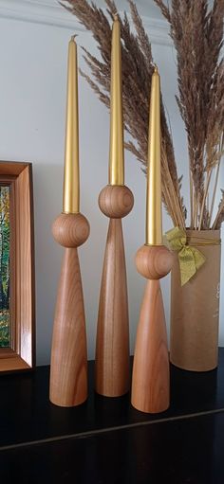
what's the real distance the gold ribbon bow seen at (185, 254) to the kraft paper vase seen at (196, 307)
Use mm. Just the number.
=> 89
So how far away from us is the wooden ball knob seen at (154, 261) in this picture? Use mm. Just the number.
=> 791
depth from camera for the gold ribbon bow
Use mm. Just the number.
=> 929
For this image, determine the depth of the kraft paper vase seen at (196, 307). Use mm. Just the number.
=> 940
please estimate depth for the gold taper candle seen at (154, 167)
Use mm. Just the number.
=> 806
Of the spot at pixel (92, 282) and the spot at pixel (180, 396), which sits deeper in the scene?
=> spot at pixel (92, 282)
camera to the spot at pixel (214, 410) distance pls
Use mm. Just the number.
=> 837
